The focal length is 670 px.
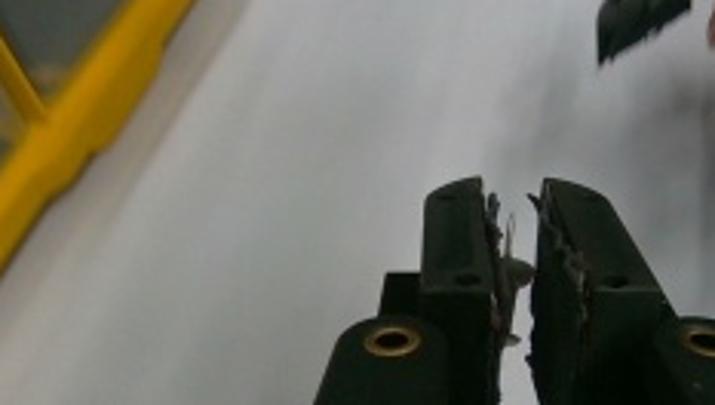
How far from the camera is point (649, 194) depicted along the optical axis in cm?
26.0

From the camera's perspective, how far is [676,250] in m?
0.244

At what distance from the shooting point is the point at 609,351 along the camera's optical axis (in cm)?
7.1

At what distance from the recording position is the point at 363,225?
0.851 feet

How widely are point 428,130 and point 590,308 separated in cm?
21.9

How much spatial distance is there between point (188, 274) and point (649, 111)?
20.5cm

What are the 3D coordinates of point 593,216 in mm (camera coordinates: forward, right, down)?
(87, 32, 2)

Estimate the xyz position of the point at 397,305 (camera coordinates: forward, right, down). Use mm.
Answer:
(86, 5, 13)

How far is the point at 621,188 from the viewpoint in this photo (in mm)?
262

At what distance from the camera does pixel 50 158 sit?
25.5 centimetres

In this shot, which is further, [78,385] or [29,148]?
[29,148]

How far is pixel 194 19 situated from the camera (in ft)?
1.095

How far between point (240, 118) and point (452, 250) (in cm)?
22.3

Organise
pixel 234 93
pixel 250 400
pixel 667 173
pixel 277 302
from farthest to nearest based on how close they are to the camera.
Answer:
pixel 234 93
pixel 667 173
pixel 277 302
pixel 250 400

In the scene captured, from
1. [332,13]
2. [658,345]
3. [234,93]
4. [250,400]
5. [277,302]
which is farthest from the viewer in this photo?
[332,13]

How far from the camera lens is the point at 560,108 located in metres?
0.288

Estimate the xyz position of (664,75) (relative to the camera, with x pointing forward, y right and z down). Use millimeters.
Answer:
(297, 144, -60)

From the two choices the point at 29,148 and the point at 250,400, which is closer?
the point at 250,400

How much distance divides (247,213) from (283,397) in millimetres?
76

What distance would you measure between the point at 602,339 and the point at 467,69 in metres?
0.248

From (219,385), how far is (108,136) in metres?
0.119

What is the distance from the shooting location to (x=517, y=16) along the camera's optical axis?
1.069 ft
